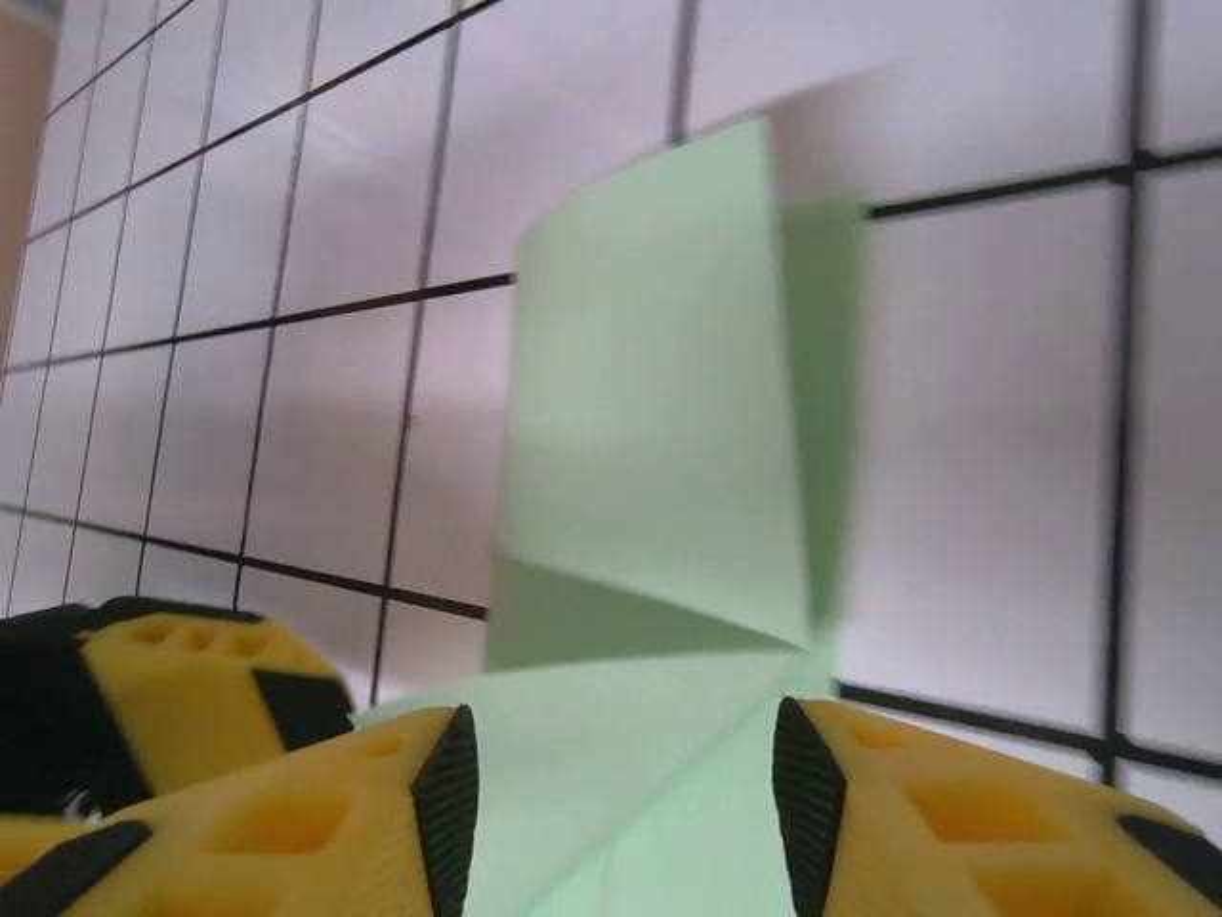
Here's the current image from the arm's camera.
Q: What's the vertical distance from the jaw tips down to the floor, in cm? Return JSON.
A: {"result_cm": 7.5}
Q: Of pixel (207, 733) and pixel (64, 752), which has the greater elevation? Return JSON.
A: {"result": "pixel (64, 752)"}
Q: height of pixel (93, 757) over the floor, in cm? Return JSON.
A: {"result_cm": 8.1}
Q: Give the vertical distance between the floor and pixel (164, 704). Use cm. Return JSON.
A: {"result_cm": 7.3}
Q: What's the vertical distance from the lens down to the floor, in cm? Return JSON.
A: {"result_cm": 15.3}
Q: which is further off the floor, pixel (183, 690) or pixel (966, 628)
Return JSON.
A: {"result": "pixel (183, 690)"}
